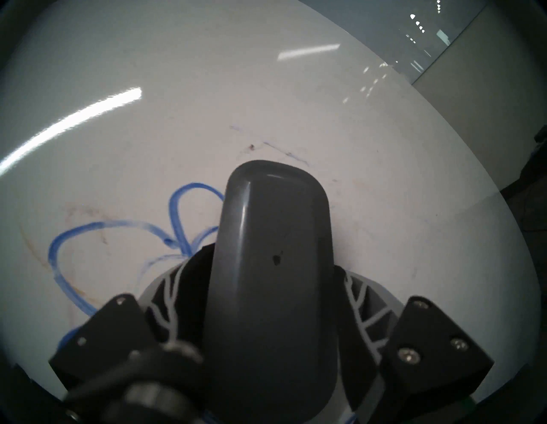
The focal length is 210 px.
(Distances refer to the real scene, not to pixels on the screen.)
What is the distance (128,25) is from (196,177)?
220mm

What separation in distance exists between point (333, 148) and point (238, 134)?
0.096 m

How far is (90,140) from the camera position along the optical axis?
11.0 centimetres

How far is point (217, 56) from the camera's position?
0.200 meters

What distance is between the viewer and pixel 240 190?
100mm

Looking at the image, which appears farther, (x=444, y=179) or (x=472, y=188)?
(x=472, y=188)

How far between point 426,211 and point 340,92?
188 mm

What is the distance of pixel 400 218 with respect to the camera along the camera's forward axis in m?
0.195

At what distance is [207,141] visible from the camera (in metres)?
0.145

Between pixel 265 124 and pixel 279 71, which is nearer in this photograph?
pixel 265 124

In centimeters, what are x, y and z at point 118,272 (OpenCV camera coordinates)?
(-7.4, 2.9, 9.0)

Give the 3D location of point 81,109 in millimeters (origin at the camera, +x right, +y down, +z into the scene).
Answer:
(-132, -70, 116)

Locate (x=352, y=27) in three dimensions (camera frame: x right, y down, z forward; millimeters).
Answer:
(628, -1437, 1387)

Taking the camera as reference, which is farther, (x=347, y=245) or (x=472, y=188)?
(x=472, y=188)

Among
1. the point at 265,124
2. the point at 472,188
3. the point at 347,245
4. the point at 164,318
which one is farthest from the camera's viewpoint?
the point at 472,188

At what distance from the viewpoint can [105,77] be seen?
0.134 m

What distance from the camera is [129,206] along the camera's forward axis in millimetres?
105

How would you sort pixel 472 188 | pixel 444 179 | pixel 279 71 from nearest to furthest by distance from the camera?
pixel 279 71 < pixel 444 179 < pixel 472 188

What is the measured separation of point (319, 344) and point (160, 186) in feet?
0.379

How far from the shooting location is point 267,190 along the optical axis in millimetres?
104

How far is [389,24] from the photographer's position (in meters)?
1.219

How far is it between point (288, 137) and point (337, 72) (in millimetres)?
213
